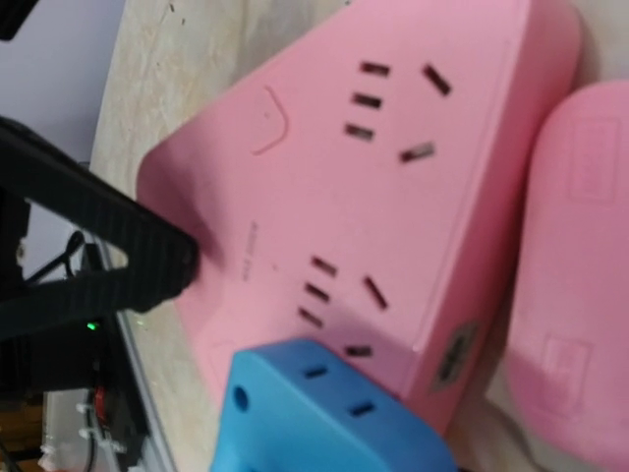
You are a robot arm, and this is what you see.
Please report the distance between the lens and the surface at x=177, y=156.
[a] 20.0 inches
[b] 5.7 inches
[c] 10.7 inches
b

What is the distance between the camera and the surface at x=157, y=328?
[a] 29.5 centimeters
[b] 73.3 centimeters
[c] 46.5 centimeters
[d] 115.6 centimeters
a

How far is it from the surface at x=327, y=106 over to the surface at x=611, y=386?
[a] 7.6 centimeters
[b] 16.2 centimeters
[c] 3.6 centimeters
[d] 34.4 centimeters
a

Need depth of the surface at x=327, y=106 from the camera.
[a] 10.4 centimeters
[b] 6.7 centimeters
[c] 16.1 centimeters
a

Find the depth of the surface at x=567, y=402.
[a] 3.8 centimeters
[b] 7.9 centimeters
b

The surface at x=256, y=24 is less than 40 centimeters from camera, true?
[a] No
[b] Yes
b

